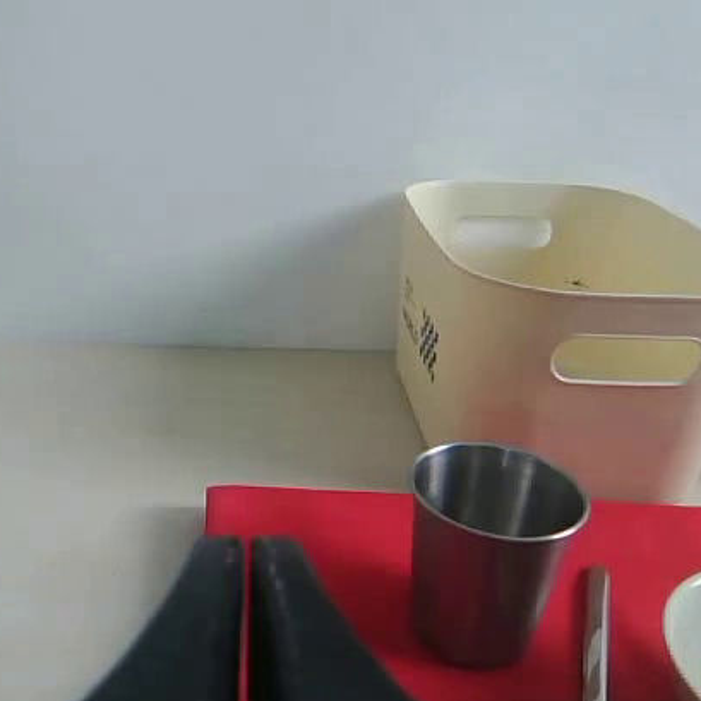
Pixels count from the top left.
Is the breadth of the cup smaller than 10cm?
Yes
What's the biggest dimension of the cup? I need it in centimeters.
10.3cm
